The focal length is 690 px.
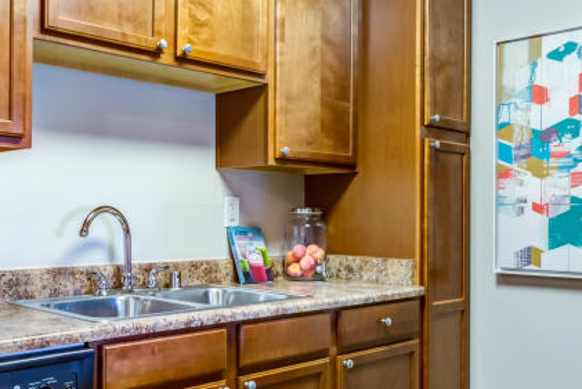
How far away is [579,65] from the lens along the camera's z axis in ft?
8.61

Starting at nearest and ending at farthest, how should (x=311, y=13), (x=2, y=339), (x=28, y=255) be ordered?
(x=2, y=339)
(x=28, y=255)
(x=311, y=13)

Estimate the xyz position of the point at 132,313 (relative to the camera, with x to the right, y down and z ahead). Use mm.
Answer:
(-545, 408, 2322)

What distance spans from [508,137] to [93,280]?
5.62 feet

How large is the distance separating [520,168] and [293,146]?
0.93 m

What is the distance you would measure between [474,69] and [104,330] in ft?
6.52

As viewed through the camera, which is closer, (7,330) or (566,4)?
(7,330)

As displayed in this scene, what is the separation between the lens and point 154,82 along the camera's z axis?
2519 millimetres

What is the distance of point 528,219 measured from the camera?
9.02 ft

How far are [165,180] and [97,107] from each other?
0.38 m

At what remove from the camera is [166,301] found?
7.49 feet

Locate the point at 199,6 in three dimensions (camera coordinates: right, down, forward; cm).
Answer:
(-30, -62, 227)

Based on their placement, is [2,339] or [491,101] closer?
[2,339]

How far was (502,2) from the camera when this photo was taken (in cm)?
289

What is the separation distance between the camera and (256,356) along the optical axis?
2.06 metres

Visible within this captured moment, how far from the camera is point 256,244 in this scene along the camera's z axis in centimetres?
278

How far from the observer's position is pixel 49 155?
7.32 ft

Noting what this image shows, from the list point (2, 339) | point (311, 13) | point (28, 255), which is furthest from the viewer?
point (311, 13)

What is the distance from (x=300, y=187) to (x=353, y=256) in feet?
1.36

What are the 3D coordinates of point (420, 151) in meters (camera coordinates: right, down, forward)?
(0.50, -0.16, 2.68)

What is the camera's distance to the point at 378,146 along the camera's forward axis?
2808mm

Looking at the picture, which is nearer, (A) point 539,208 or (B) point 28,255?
(B) point 28,255

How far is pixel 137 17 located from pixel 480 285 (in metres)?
1.77
